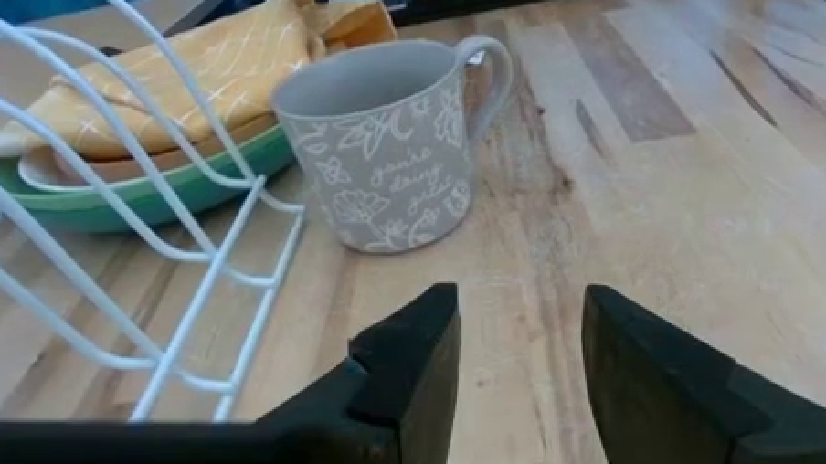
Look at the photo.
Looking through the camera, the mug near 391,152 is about 29.5cm away.
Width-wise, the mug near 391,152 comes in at 13.4cm.
